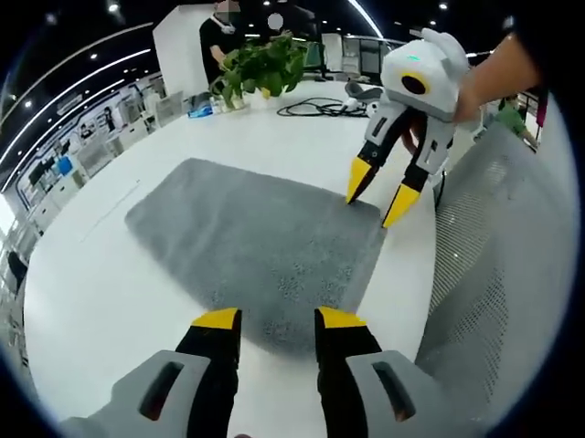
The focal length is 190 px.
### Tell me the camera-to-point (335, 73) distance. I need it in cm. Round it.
Approximately 238 centimeters.

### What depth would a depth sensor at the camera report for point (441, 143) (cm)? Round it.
Approximately 14 centimeters.

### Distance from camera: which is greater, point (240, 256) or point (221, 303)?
Point (240, 256).

